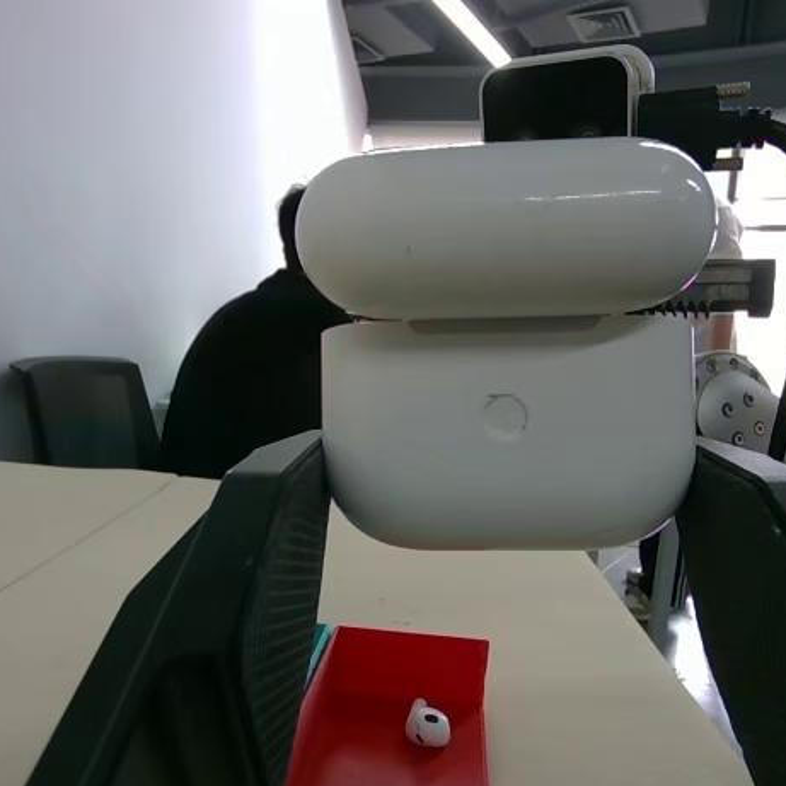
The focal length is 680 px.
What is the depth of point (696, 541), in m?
0.091
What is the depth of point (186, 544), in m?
0.070
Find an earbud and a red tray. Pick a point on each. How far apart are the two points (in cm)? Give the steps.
Earbud: at (428, 725), depth ≈ 30.0 cm
Red tray: at (357, 766), depth ≈ 28.7 cm
Gap in the image plane ≈ 3.2 cm
Depth gap = 30.0 - 28.7 = 1.3 cm
Straight-line distance = √(gap in the image plane² + depth gap²) = √(3.2² + 1.3²) = 3.5 cm
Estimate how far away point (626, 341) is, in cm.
8.7
